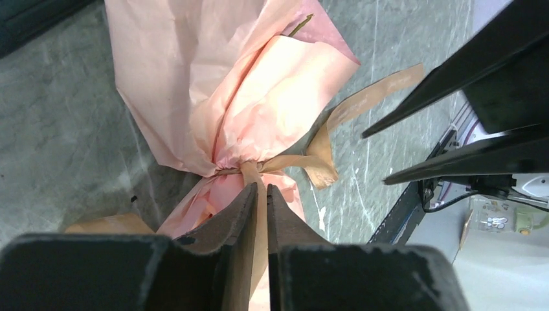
(1) How far does the tan ribbon at (x=317, y=162) sit to either side of the jaws?
A: 1.9 inches to the right B: 1.9 inches to the left
Solution: A
